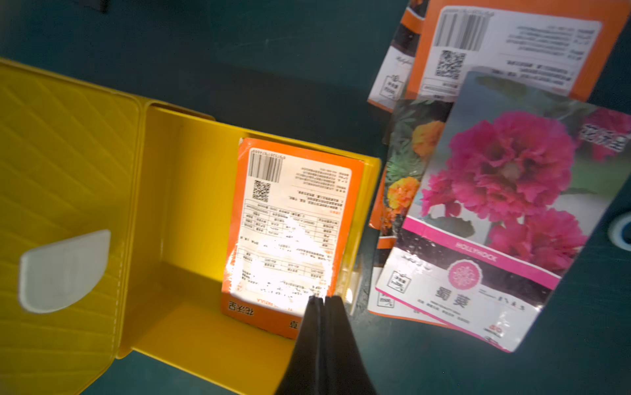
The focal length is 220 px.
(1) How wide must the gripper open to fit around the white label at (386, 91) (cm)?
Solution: 2.3 cm
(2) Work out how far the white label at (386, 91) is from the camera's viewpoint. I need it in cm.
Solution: 18.5 cm
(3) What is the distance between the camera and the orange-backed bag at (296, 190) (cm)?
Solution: 19.6 cm
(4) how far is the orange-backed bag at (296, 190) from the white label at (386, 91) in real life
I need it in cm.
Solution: 10.8 cm
